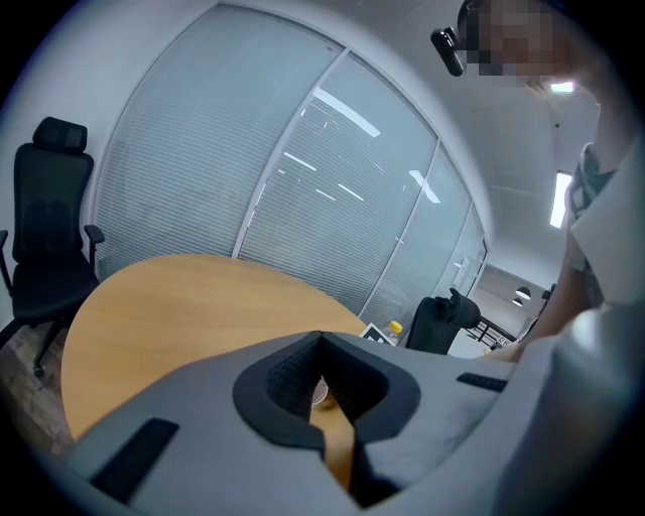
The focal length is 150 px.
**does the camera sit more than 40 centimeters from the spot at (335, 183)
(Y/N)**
Y.

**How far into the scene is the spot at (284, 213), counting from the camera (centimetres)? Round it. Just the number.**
85

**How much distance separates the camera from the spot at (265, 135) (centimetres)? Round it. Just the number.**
67

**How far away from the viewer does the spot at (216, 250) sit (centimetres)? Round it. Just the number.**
77

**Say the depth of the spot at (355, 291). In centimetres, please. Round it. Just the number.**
122

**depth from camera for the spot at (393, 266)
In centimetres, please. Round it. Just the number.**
130

